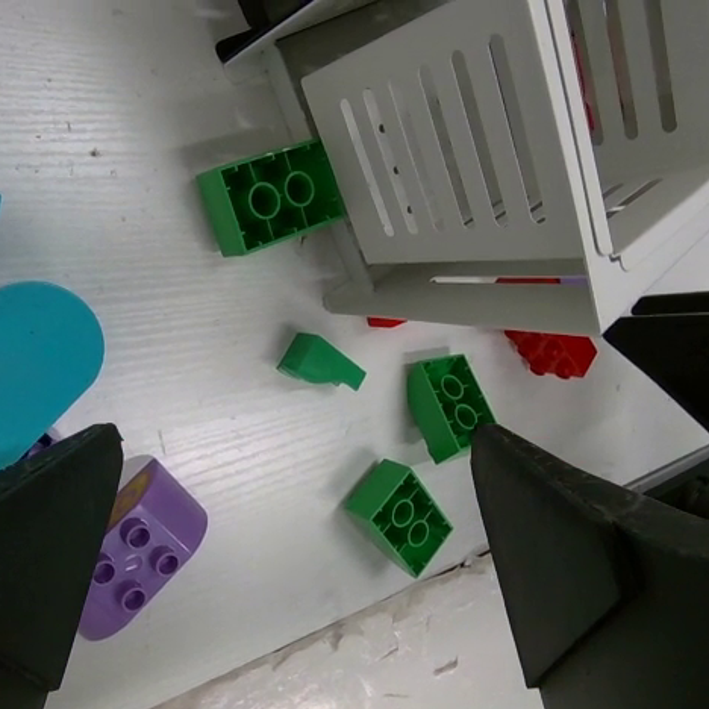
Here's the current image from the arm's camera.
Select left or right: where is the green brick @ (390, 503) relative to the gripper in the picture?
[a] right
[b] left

a

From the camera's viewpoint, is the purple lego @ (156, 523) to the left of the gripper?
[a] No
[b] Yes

b

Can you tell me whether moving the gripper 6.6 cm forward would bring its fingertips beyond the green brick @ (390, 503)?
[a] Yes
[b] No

a

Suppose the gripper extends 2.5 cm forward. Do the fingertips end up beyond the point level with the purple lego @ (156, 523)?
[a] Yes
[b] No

a

